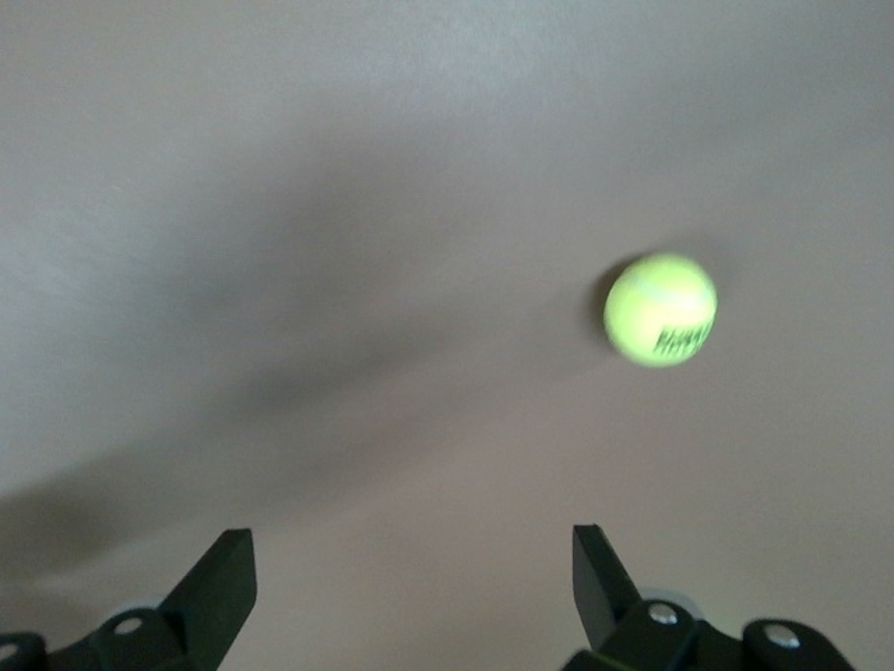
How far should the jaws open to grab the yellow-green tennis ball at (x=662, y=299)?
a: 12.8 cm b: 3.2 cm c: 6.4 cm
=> c
